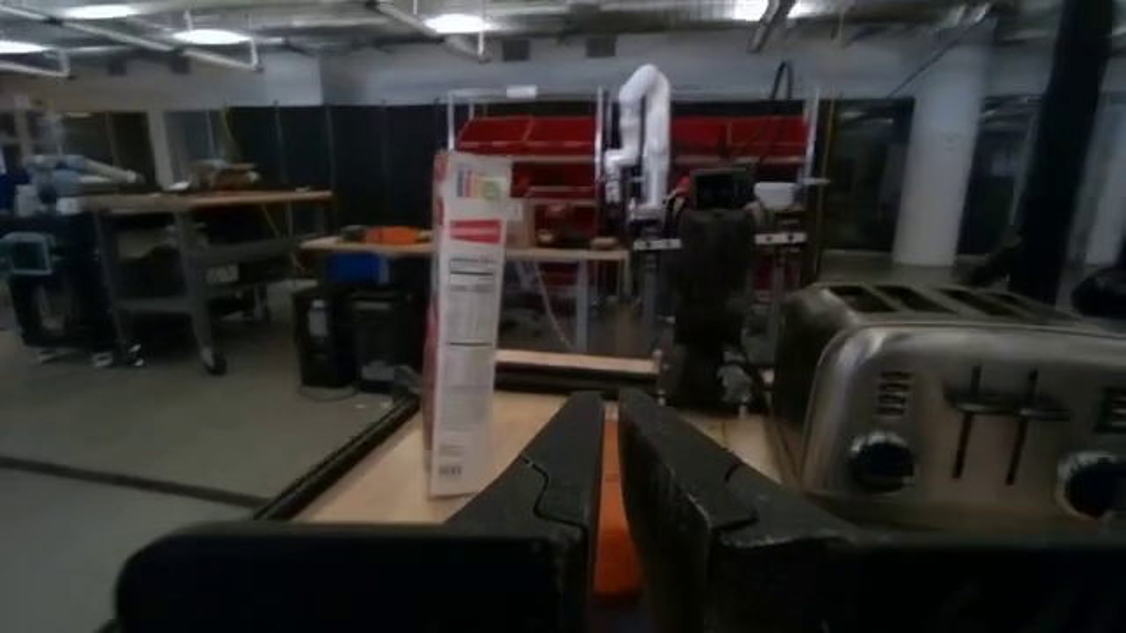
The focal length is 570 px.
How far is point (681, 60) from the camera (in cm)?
516.4
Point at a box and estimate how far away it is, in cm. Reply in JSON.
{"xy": [470, 176], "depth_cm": 47.8}
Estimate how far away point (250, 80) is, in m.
5.109
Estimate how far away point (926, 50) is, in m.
4.862
